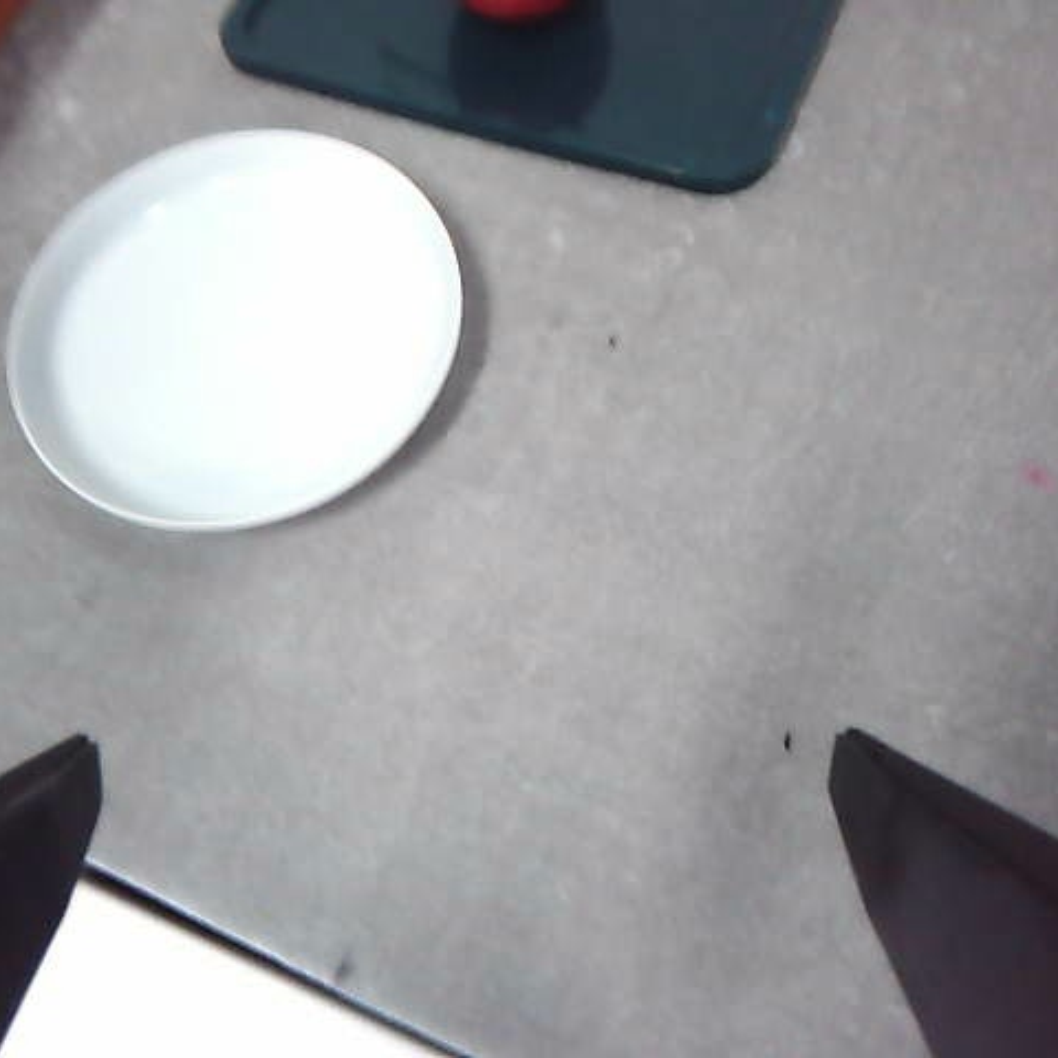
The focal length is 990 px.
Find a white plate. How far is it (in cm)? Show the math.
Position in the image: (234, 336)
Edges: (26, 435), (442, 227)
Apparent size = √((442 - 26)² + (435 - 227)²) = 465 px
Physical size ≈ 18.7 cm
Distance = focal length · physical size / apparent size = 990 · 18.7 / 465 = 39.8 cm
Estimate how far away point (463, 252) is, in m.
0.42
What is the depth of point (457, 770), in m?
0.34
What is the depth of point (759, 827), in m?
0.32
